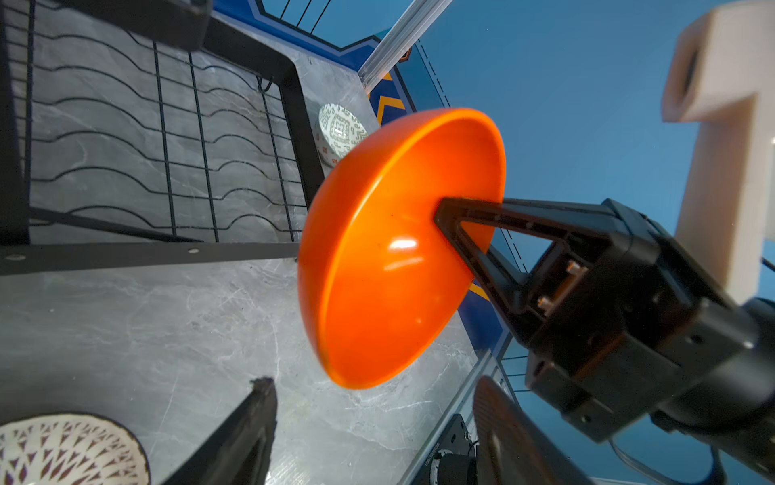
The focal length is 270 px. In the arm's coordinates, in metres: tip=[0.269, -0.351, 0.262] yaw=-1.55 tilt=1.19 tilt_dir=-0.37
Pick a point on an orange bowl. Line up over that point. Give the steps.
Orange bowl: at (386, 278)
Spot straight below the gripper: (184, 414)
Offset right in the image ≈ 0.031 m
Offset up in the image ≈ 0.058 m
Image right, in the arm's axes = (cos(yaw), sin(yaw)) = (cos(-1.55), sin(-1.55)) = (0.021, -1.000)
Image up, in the arm's axes = (-sin(yaw), cos(yaw)) = (1.000, 0.021)
Move = offset right × image right + offset up × image up = 0.031 × (0.021, -1.000) + 0.058 × (1.000, 0.021) = (0.059, -0.030) m
Goal = tip + move = (0.269, -0.351) + (0.059, -0.030) = (0.328, -0.381) m
Distance to move = √(0.059² + (-0.030)²) = 0.066 m
Already lined up (within 0.02 m)? 0.066 ≥ 0.02, so no
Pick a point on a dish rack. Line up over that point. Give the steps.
Dish rack: at (160, 162)
Spot straight below the gripper: (184, 414)
Offset right in the image ≈ -0.097 m
Offset up in the image ≈ 0.217 m
Image right, in the arm's axes = (cos(yaw), sin(yaw)) = (cos(-1.55), sin(-1.55)) = (0.021, -1.000)
Image up, in the arm's axes = (-sin(yaw), cos(yaw)) = (1.000, 0.021)
Move = offset right × image right + offset up × image up = -0.097 × (0.021, -1.000) + 0.217 × (1.000, 0.021) = (0.215, 0.102) m
Goal = tip + move = (0.269, -0.351) + (0.215, 0.102) = (0.484, -0.249) m
Distance to move = √(0.215² + 0.102²) = 0.238 m
Already lined up (within 0.02 m)? 0.238 ≥ 0.02, so no
